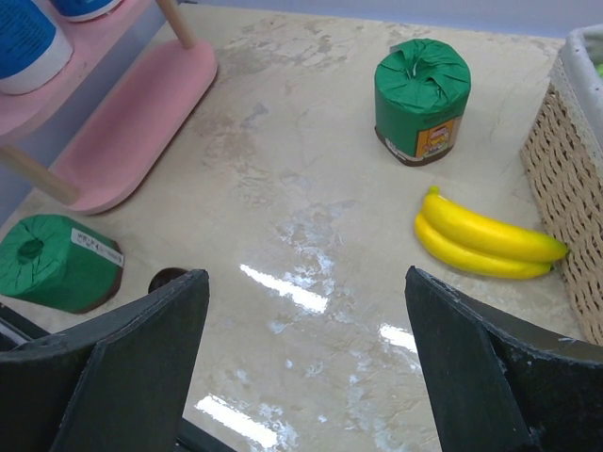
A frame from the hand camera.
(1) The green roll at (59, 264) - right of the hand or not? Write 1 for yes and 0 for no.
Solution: 0
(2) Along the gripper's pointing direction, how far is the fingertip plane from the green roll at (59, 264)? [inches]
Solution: Roughly 6.7 in.
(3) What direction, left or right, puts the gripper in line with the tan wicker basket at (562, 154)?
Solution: Right.
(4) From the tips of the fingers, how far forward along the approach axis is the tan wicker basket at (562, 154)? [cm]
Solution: Roughly 22.2 cm.
